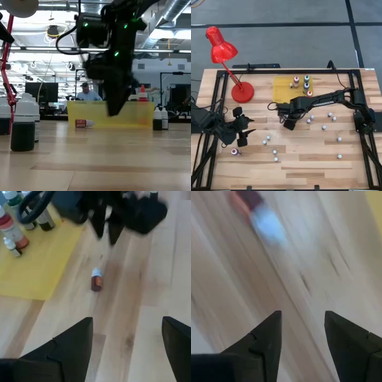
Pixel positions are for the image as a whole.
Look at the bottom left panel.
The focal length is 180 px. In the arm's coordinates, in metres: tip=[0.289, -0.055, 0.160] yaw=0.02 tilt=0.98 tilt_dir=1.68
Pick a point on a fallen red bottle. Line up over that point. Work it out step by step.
Fallen red bottle: at (96, 280)
Where the gripper would land: (136, 380)
Error right in the image: about -0.058 m
Error up in the image: about 0.163 m
Image right, in the arm's axes = (cos(yaw), sin(yaw)) = (cos(0.02), sin(0.02)) = (1.000, 0.020)
Image up, in the arm's axes = (-sin(yaw), cos(yaw)) = (-0.020, 1.000)
Move = error right * image right + error up * image up = -0.058 * (1.000, 0.020) + 0.163 * (-0.020, 1.000) = (-0.061, 0.162) m
Goal = tip + move = (0.289, -0.055) + (-0.061, 0.162) = (0.228, 0.107) m
Distance to move = sqrt((-0.061)^2 + 0.162^2) = 0.173 m
Already lined up (within 0.02 m)? 0.173 >= 0.02, so no
